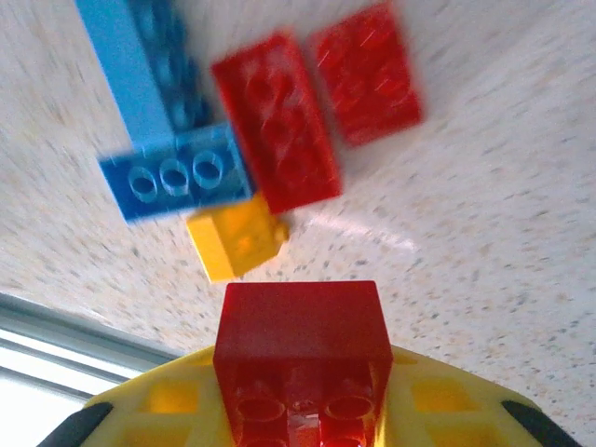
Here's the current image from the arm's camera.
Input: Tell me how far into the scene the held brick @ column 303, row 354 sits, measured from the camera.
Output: 6.6 centimetres.
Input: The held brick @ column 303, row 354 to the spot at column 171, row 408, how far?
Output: 2.9 centimetres.
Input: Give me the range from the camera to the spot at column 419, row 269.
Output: 17.9 centimetres.
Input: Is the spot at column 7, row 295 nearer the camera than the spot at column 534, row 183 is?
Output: No.
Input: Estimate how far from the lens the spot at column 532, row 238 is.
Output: 16.3 centimetres.
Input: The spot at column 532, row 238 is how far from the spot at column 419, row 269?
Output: 5.1 centimetres.
